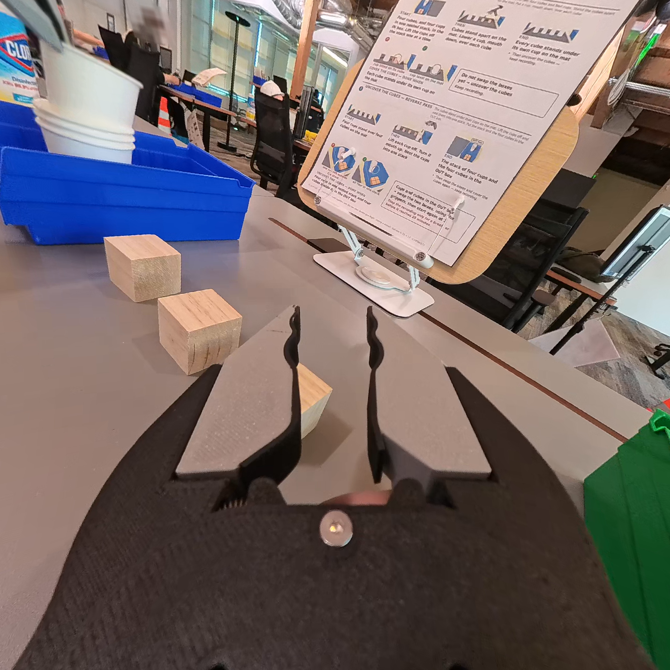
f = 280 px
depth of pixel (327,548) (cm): 4.7
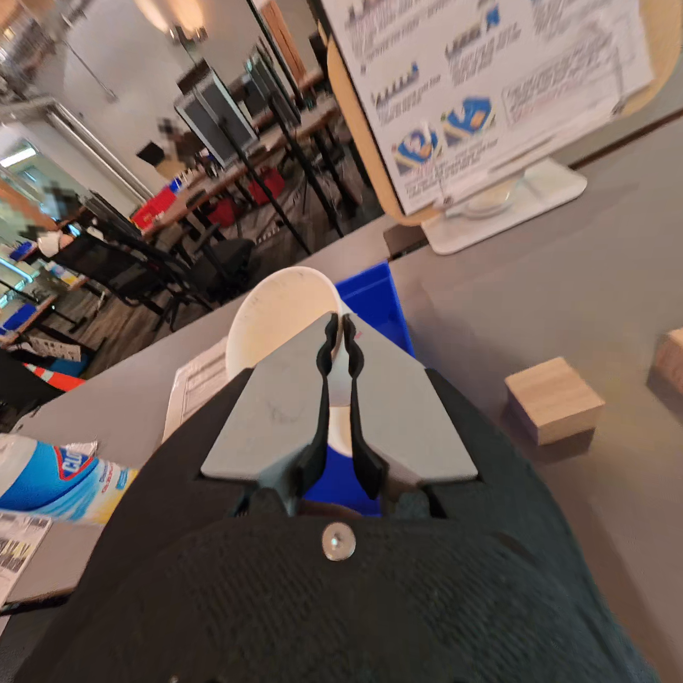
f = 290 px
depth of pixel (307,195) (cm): 331.5
